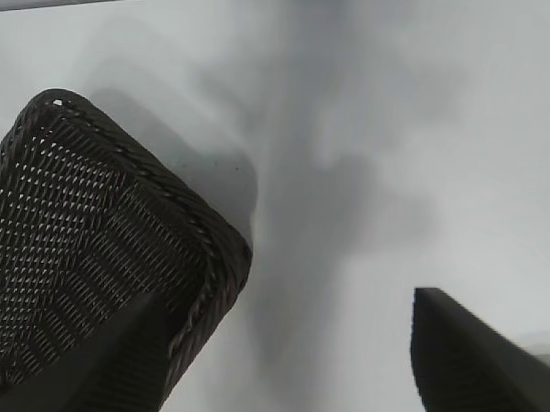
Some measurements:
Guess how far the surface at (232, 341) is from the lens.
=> 350 millimeters.
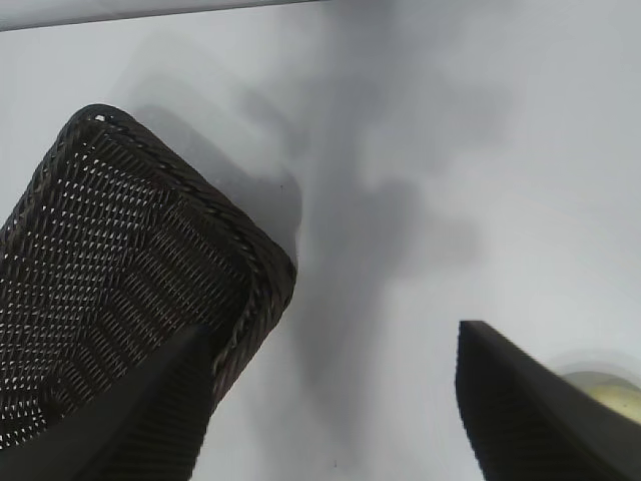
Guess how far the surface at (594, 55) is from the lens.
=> 303 millimeters.
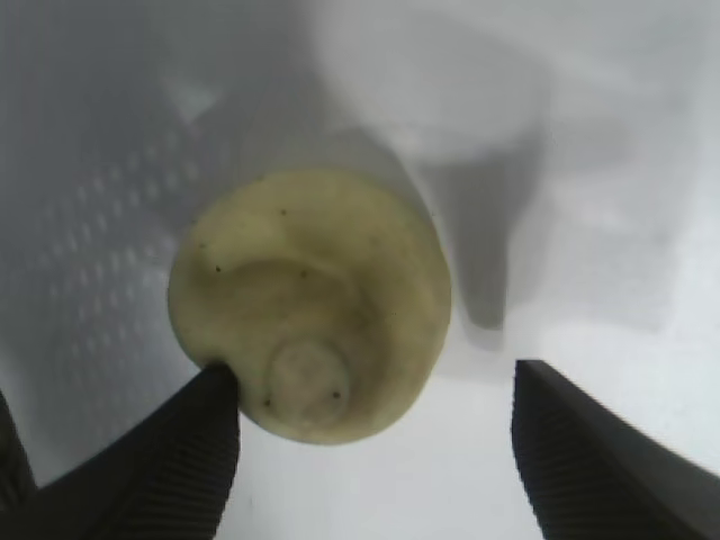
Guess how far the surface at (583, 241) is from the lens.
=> 131 millimeters.
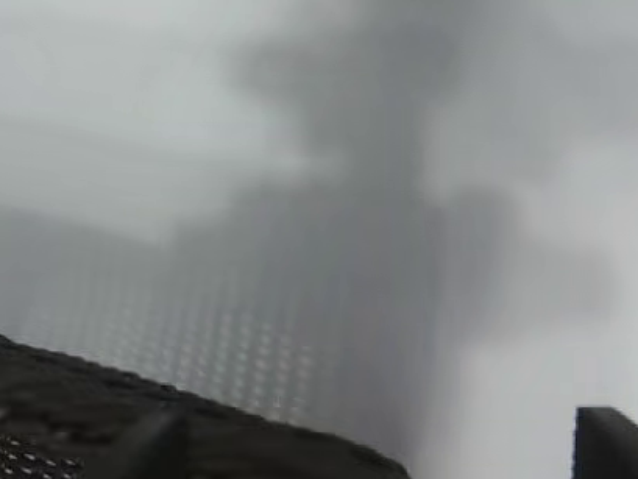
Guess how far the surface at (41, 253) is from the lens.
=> 439 millimeters.
